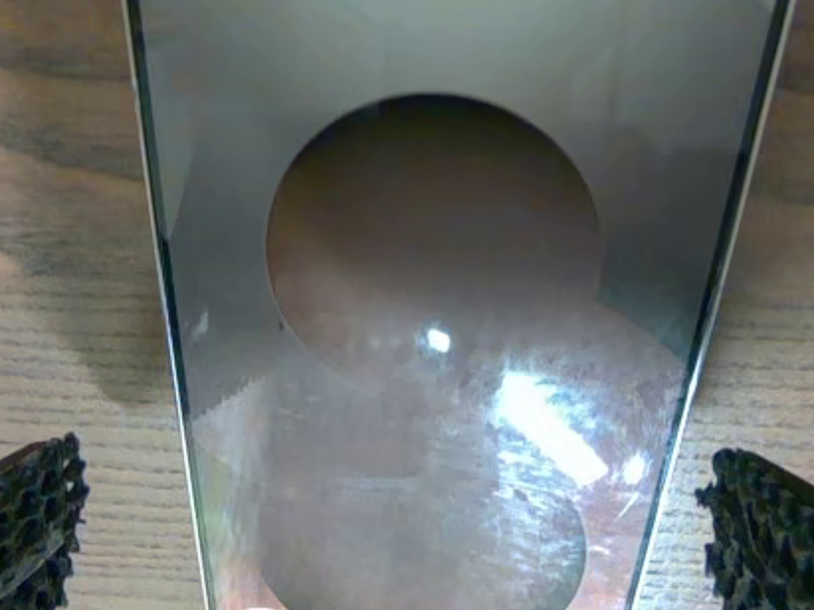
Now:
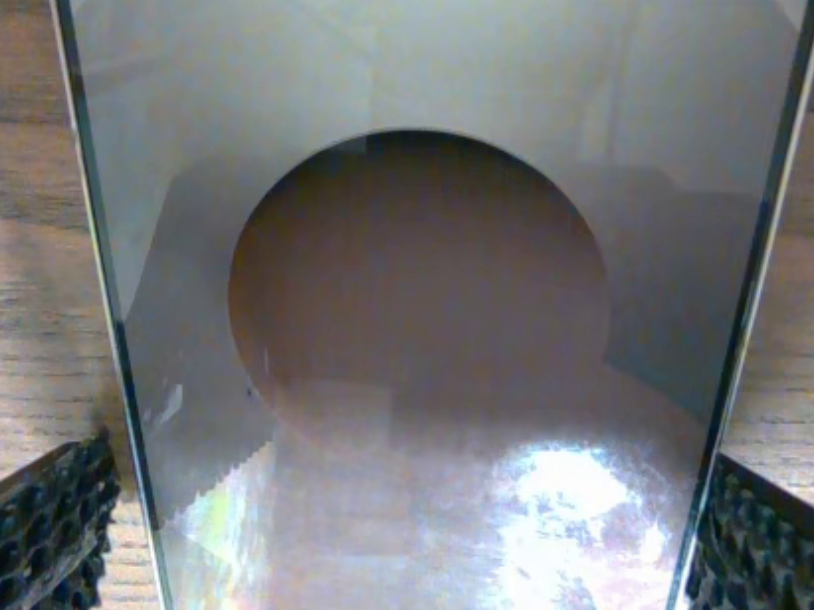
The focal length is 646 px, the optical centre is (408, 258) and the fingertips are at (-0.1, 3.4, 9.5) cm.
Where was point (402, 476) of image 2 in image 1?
[414, 404]
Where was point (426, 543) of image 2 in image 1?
[434, 467]
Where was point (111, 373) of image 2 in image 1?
[151, 310]
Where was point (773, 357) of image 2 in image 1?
[744, 308]
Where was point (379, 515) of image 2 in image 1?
[391, 440]
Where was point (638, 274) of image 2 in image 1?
[627, 222]
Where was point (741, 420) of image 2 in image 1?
[715, 365]
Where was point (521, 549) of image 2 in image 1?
[519, 473]
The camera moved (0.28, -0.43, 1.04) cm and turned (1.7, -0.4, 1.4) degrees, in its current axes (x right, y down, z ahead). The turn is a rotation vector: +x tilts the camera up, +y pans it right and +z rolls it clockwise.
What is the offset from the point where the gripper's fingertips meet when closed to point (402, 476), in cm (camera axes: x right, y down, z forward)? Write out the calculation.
In image 1: (414, 404)
Lens distortion: small
Without the rotation = (414, 404) rotated by (-1.7, 0.4, -1.4) degrees = (422, 424)
Shift in y = 424 − 476 = -52 px
Pixels from centre = 424 − 258 = 166 px
Depth = (focal length × move down − pixels from centre × move ahead) ÷ shift = (646 × (-0.43) − 166 × 1.04) ÷ (-52) = (-277.78 − 172.64) ÷ (-52) = -450.42 ÷ (-52) = 8.7 cm
Right of the camera = (x − centre x) × depth ÷ focal length = (402 − 408) × 8.7 ÷ 646 = -0.1 cm
Down from the camera = (y − centre y) × depth ÷ focal length = (476 − 258) × 8.7 ÷ 646 = 2.9 cm
From the fingertips = (right, down, depth) − fingertips = (-0.1, 2.9, 8.7) − (-0.1, 3.4, 9.5) = (0.0, -0.5, -0.8) cm
Would the fingertips close on that exact spot? yes
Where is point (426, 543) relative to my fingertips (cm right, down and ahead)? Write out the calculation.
In image 1: (434, 467)
Lens distortion: small
Without the rotation = (434, 467) rotated by (-1.7, 0.4, -1.4) degrees = (444, 488)
Shift in y = 488 − 543 = -55 px
Pixels from centre = 488 − 258 = 230 px
Depth = (focal length × move down − pixels from centre × move ahead) ÷ shift = (646 × (-0.43) − 230 × 1.04) ÷ (-55) = (-277.78 − 239.2) ÷ (-55) = -516.98 ÷ (-55) = 9.4 cm
Right of the camera = (x − centre x) × depth ÷ focal length = (426 − 408) × 9.4 ÷ 646 = 0.3 cm
Down from the camera = (y − centre y) × depth ÷ focal length = (543 − 258) × 9.4 ÷ 646 = 4.1 cm
From the fingertips = (right, down, depth) − fingertips = (0.3, 4.1, 9.4) − (-0.1, 3.4, 9.5) = (0.4, 0.7, -0.1) cm
Would the fingertips close on that exact spot? yes
